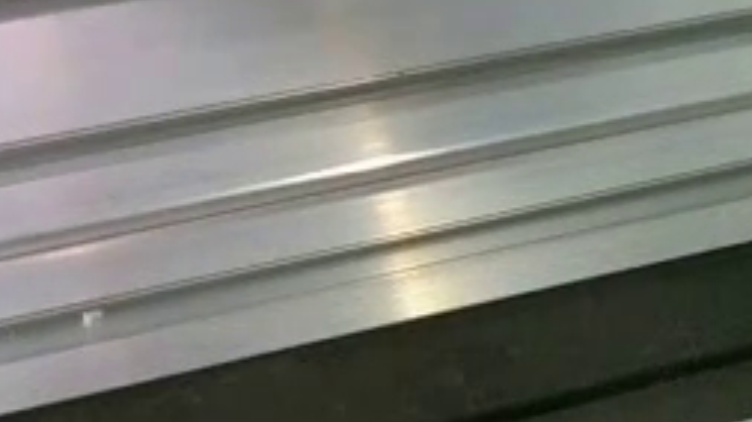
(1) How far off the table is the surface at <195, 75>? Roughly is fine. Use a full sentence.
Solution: Relative to the table, the height of the surface at <195, 75> is 0 millimeters.
